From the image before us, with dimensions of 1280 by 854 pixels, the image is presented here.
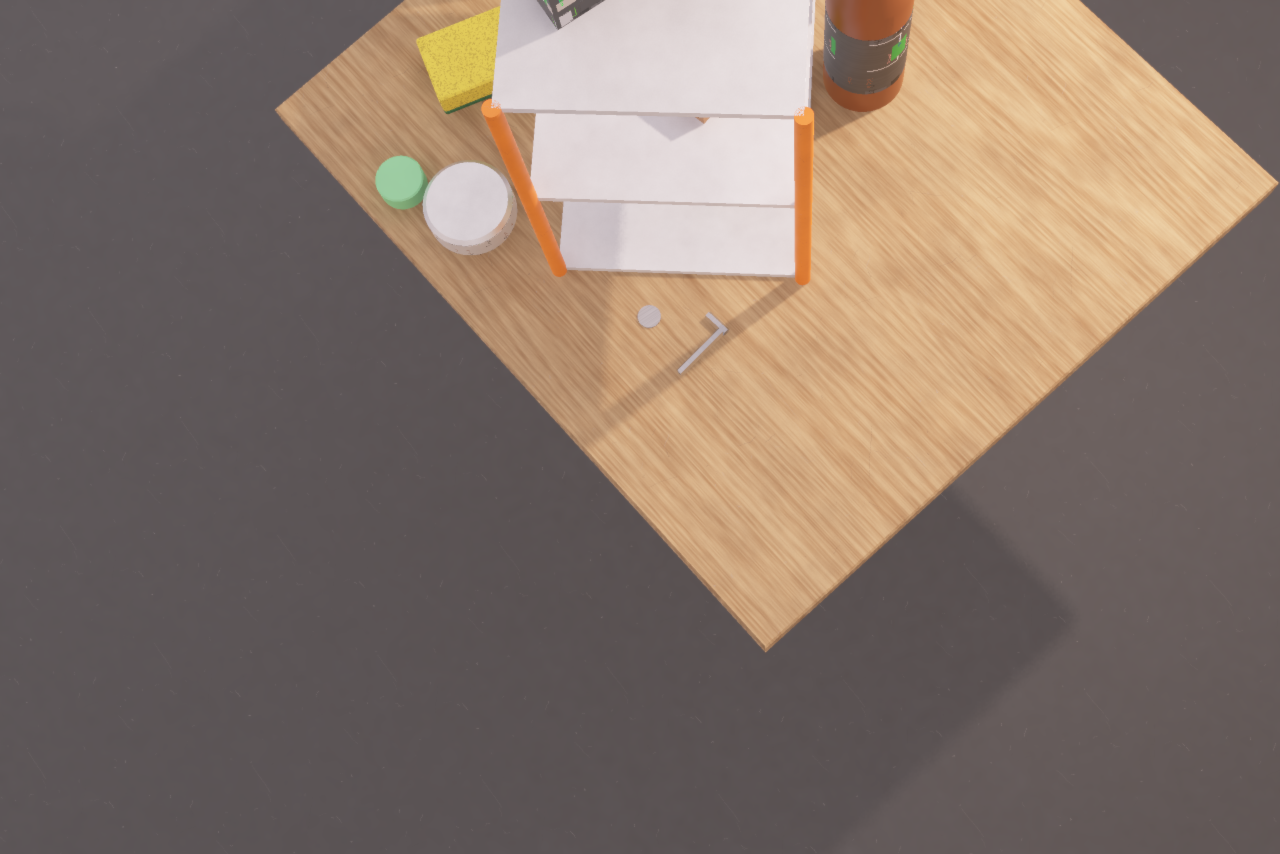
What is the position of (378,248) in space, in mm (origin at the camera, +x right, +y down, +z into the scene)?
(-369, -252, 2422)

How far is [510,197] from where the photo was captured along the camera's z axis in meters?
1.594

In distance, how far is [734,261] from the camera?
5.207 feet

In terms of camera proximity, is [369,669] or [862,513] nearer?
[862,513]

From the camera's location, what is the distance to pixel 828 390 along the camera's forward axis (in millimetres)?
1559

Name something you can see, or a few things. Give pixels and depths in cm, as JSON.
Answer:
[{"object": "cylinder", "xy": [401, 182], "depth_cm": 161.7}, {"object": "can", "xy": [470, 207], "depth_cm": 159.3}]

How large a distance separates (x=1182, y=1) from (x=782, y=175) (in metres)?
1.241

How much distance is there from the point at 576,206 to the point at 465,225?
0.350 feet

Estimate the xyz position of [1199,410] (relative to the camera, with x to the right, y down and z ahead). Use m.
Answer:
(0.738, -0.022, 2.266)

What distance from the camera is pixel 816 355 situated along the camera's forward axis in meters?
1.567

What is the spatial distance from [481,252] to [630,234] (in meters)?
0.141

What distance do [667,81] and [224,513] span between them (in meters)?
1.310

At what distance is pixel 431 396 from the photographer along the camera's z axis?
7.760ft

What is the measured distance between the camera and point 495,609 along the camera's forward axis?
228.9 centimetres

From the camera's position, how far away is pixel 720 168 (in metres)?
1.417

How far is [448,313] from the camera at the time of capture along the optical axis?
2.391 meters

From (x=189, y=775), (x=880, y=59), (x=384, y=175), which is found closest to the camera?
(x=880, y=59)

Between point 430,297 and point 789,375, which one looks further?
point 430,297
